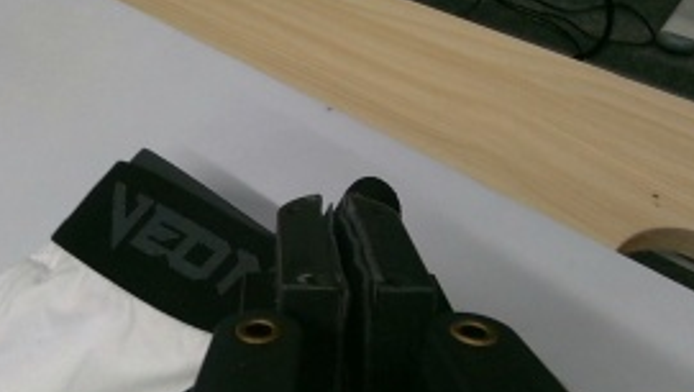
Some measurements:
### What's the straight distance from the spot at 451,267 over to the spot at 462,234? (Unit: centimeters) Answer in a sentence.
The vector from the spot at 451,267 to the spot at 462,234 has a length of 1.4 centimetres.

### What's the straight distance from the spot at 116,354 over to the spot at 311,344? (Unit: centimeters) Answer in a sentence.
The vector from the spot at 116,354 to the spot at 311,344 has a length of 14.0 centimetres.

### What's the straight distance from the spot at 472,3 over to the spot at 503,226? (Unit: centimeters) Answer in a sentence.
The vector from the spot at 472,3 to the spot at 503,226 has a length of 116.4 centimetres.

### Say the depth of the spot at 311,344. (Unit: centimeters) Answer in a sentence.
The spot at 311,344 appears at a camera distance of 7.9 centimetres.

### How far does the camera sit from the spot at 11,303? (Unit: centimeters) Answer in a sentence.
In this image, the depth of the spot at 11,303 is roughly 20.5 centimetres.

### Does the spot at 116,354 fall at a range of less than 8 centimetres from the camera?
no

